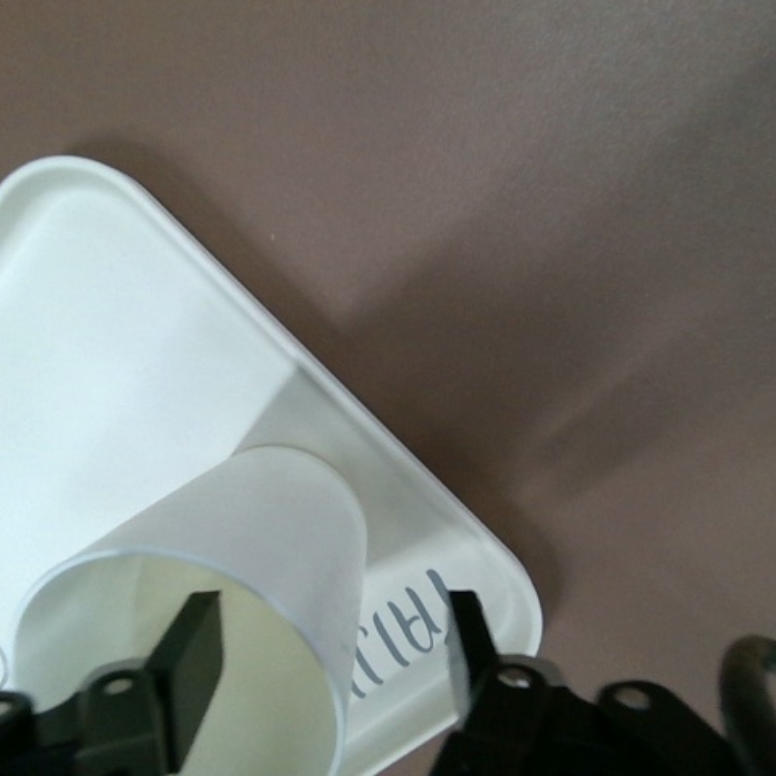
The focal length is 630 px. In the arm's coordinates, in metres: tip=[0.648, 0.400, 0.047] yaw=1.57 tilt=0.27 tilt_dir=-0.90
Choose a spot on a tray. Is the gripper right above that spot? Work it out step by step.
Tray: pixel (84, 362)
Going straight down, the gripper lands at: (358, 556)
Offset right in the picture: about -0.094 m
Offset up in the picture: about 0.055 m
Picture right, in the arm's axes = (cos(yaw), sin(yaw)) = (cos(1.57), sin(1.57)) = (0.001, 1.000)
Picture up, in the arm's axes = (-sin(yaw), cos(yaw)) = (-1.000, 0.001)
Move = offset right * picture right + offset up * picture up = -0.094 * (0.001, 1.000) + 0.055 * (-1.000, 0.001) = (-0.055, -0.094) m
Target = tip + move = (0.648, 0.400) + (-0.055, -0.094) = (0.593, 0.306) m
Length of the move = sqrt((-0.055)^2 + (-0.094)^2) = 0.109 m
Lined up (within 0.02 m)? 0.109 >= 0.02, so no
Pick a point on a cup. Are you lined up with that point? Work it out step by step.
Cup: pixel (267, 532)
Going straight down, the gripper lands at: (358, 556)
Offset right in the picture: about -0.011 m
Offset up in the picture: about 0.032 m
Picture right, in the arm's axes = (cos(yaw), sin(yaw)) = (cos(1.57), sin(1.57)) = (0.001, 1.000)
Picture up, in the arm's axes = (-sin(yaw), cos(yaw)) = (-1.000, 0.001)
Move = offset right * picture right + offset up * picture up = -0.011 * (0.001, 1.000) + 0.032 * (-1.000, 0.001) = (-0.032, -0.011) m
Target = tip + move = (0.648, 0.400) + (-0.032, -0.011) = (0.616, 0.389) m
Length of the move = sqrt((-0.032)^2 + (-0.011)^2) = 0.034 m
Lined up (within 0.02 m)? 0.034 >= 0.02, so no
